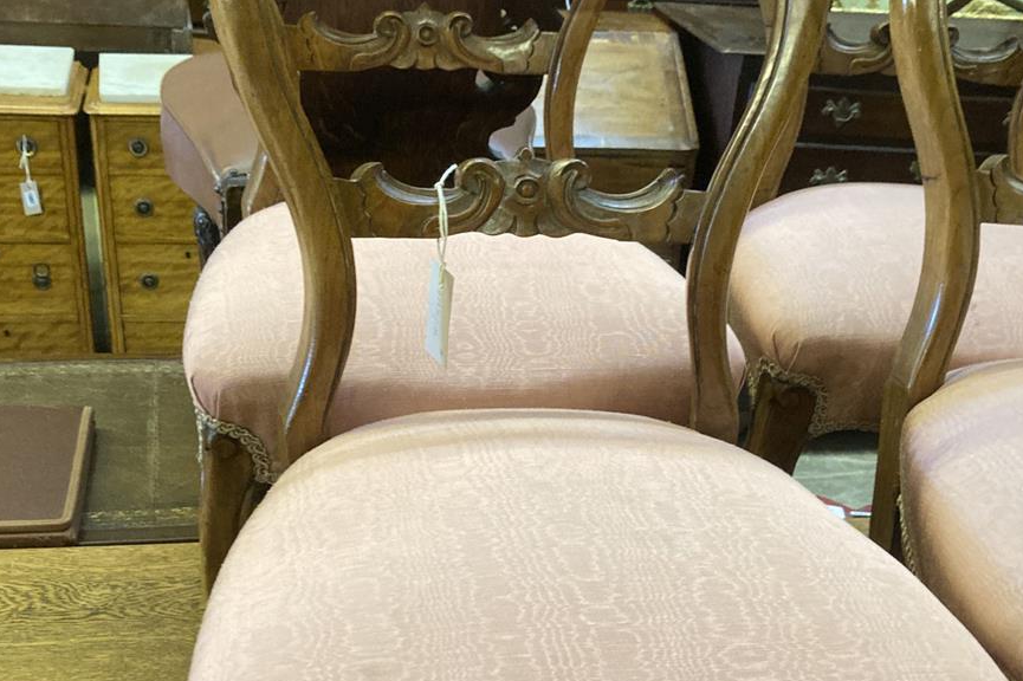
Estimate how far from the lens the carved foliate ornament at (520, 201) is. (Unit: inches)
About 51.3 inches.
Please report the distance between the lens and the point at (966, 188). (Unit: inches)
About 55.4 inches.
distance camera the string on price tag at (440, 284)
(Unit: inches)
About 50.4 inches.
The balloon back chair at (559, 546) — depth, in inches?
About 46.6 inches.
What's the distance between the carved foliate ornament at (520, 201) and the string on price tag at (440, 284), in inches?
About 3.6 inches.
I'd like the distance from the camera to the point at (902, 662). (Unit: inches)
About 44.5 inches.
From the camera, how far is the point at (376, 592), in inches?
About 44.5 inches.
